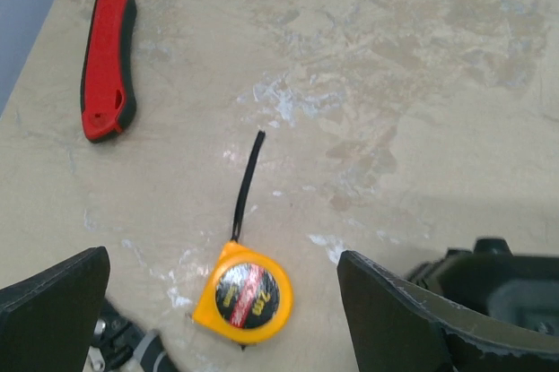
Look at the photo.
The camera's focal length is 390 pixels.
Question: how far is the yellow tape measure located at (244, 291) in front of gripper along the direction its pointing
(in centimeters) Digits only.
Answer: 3.5

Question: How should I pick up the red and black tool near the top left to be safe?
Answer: By its handle, blade kept retracted

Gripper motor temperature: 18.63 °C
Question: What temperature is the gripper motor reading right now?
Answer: 18.63 °C

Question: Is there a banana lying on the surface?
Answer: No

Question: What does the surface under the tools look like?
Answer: Beige with mottled, whitish patches

